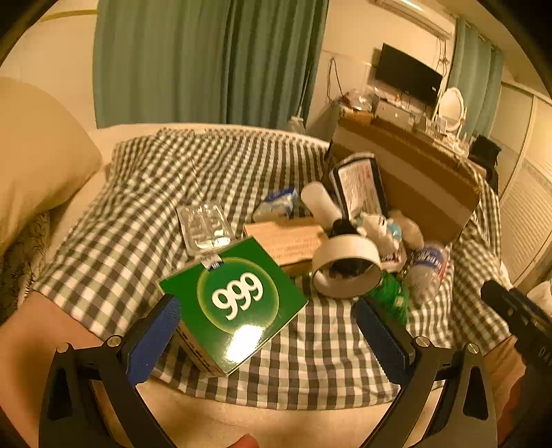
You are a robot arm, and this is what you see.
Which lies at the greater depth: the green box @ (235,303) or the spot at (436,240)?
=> the spot at (436,240)
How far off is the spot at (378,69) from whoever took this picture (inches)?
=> about 53.2in
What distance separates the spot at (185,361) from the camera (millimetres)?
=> about 172mm
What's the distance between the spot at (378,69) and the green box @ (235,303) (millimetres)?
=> about 2312mm
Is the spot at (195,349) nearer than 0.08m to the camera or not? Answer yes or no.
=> no
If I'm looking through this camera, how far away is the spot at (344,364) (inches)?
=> about 7.4in
